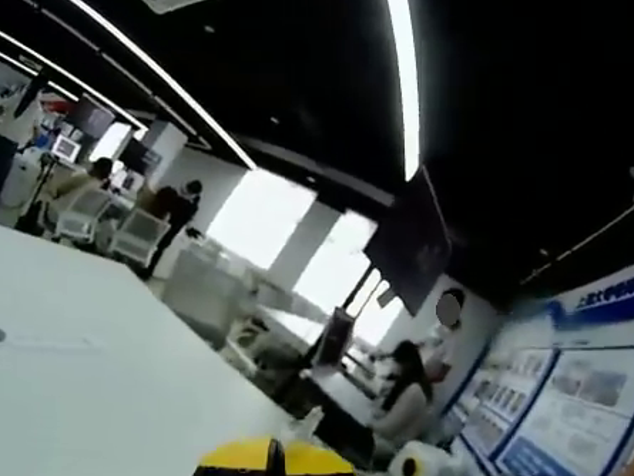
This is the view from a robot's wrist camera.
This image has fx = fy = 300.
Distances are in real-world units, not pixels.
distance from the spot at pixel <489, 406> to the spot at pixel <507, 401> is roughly 34cm
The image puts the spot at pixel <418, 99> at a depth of 183cm.
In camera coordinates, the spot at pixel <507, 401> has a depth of 210cm.
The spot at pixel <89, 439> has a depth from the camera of 25cm.
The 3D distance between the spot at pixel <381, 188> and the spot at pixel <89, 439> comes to 457cm.
